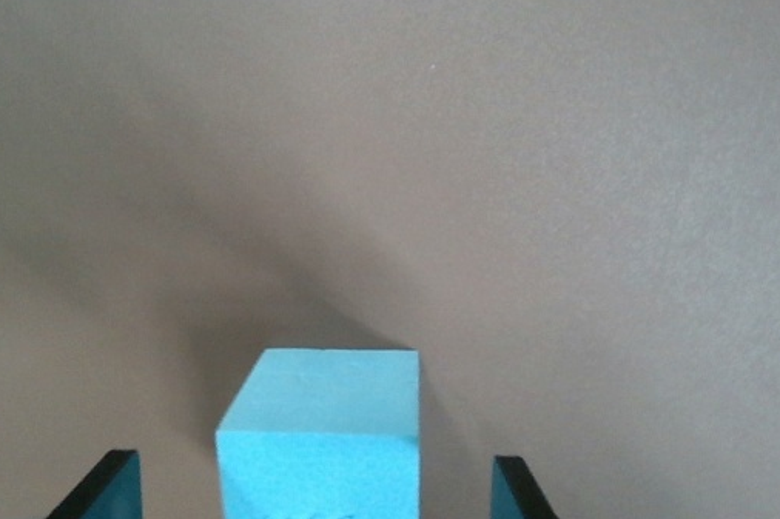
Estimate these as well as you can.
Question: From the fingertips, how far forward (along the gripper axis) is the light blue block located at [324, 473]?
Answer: 0.5 centimetres more.

